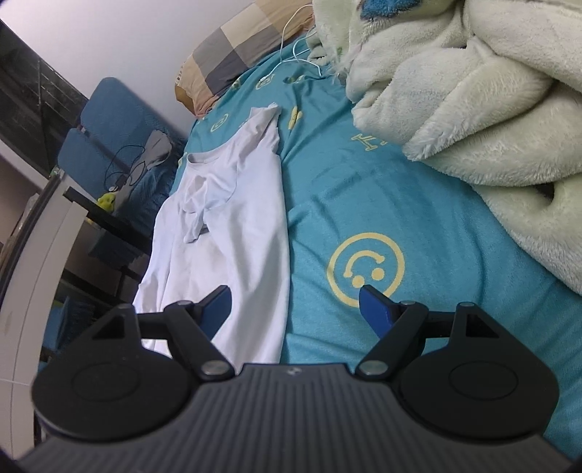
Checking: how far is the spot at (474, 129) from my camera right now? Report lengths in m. 0.131 m
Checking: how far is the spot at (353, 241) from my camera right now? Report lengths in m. 0.268 m
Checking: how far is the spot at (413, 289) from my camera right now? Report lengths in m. 0.209 m
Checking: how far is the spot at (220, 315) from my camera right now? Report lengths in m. 0.110 m
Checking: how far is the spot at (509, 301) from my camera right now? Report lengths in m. 0.155 m
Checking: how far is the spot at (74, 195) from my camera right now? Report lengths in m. 0.723 m
